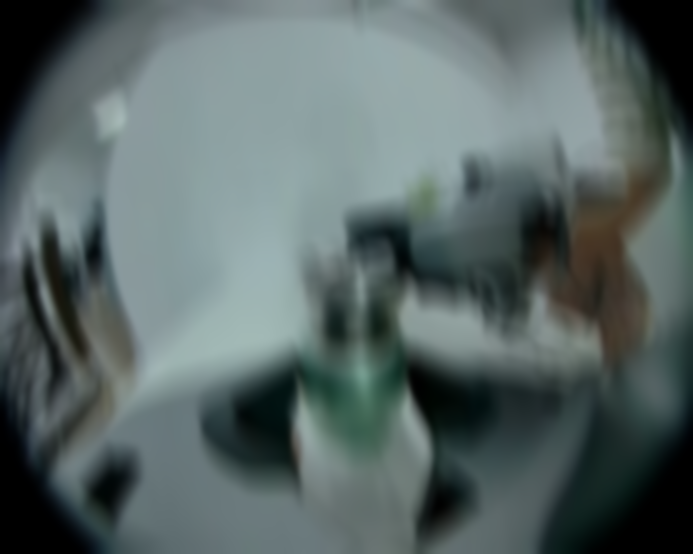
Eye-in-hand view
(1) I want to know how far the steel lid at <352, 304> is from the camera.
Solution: around 78 mm
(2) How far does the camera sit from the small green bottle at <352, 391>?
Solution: around 83 mm
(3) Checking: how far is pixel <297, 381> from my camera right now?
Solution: around 97 mm
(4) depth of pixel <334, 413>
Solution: around 89 mm
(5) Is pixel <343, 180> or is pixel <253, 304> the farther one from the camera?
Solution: pixel <343, 180>
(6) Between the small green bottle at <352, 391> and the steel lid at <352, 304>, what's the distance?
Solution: around 53 mm
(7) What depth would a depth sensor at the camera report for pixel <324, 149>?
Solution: around 421 mm
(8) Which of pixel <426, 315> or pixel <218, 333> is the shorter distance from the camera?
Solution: pixel <218, 333>
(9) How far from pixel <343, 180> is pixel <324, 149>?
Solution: around 113 mm
